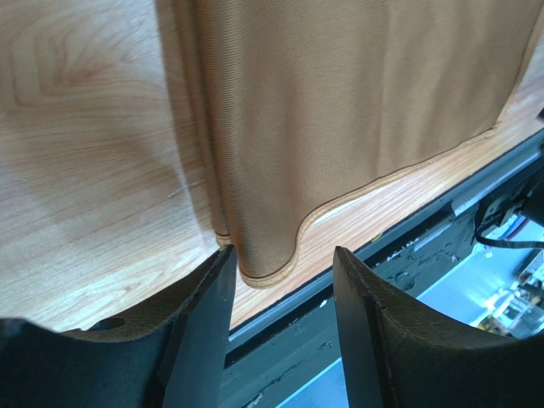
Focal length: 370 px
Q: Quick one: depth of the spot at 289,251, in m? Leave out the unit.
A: 0.198
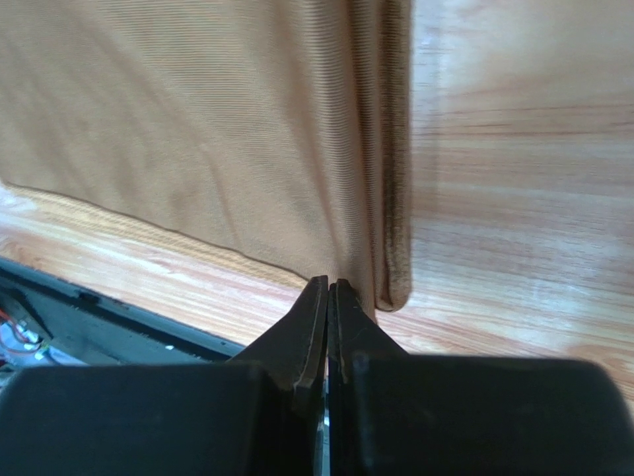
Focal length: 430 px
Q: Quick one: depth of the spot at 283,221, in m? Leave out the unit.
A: 0.164
